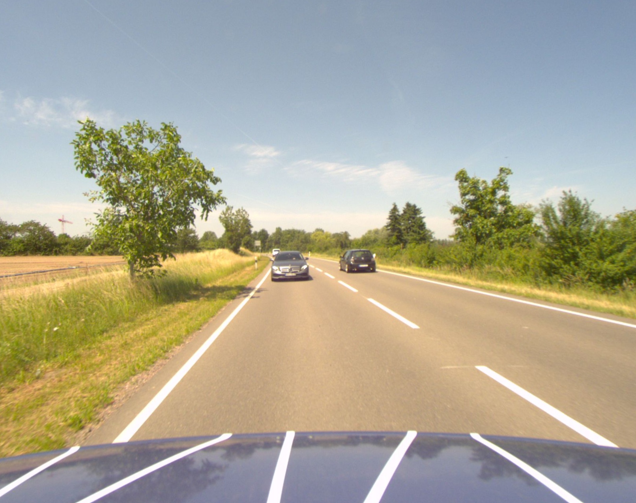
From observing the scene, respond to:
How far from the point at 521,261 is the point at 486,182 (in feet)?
25.9

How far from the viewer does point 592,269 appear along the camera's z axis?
11.7 meters

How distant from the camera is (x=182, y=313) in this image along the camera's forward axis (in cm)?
981

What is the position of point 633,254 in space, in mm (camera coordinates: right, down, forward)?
(9108, 84, 11217)

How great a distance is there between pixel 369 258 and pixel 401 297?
7.99 m

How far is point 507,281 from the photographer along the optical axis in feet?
47.8

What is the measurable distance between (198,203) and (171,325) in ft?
17.8

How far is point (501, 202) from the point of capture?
65.6ft

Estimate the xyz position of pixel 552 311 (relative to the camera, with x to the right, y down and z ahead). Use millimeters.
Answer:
(5388, 1399, 8800)

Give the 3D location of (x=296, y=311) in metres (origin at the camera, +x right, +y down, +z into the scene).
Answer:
(-0.61, 1.61, 9.57)

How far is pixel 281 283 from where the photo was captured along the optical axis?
17.2 metres

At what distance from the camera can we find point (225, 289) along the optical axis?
598 inches

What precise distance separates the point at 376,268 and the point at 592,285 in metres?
9.27

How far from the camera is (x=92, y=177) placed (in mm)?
9587

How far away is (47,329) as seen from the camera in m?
6.45

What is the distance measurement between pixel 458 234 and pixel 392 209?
2343 inches

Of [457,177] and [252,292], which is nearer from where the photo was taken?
[252,292]

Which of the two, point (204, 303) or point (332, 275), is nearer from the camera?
point (204, 303)

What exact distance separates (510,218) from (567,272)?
9248 mm

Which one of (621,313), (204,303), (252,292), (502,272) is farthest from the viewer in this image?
(502,272)

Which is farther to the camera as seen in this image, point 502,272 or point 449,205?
point 449,205

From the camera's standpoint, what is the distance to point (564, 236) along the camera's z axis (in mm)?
12040

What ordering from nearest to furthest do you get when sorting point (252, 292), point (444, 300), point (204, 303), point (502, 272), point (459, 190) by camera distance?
point (444, 300) < point (204, 303) < point (252, 292) < point (502, 272) < point (459, 190)
